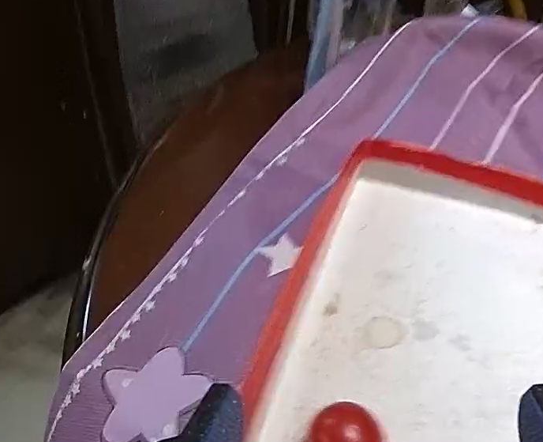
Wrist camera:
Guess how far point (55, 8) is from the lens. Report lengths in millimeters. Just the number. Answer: 868
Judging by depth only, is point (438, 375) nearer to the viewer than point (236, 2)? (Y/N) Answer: Y
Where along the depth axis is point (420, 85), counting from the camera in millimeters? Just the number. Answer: 379
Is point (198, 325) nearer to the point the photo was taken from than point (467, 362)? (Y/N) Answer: N
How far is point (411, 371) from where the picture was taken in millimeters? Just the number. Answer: 209
